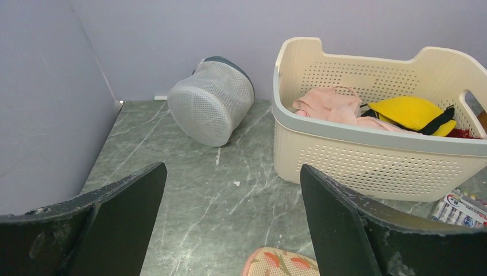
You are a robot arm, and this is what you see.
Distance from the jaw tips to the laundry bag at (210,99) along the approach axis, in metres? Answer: approximately 0.283 metres
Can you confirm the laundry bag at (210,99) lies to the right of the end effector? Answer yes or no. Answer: no
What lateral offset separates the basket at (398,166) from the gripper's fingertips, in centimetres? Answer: 25.4 centimetres to the right
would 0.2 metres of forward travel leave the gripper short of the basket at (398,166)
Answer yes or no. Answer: no
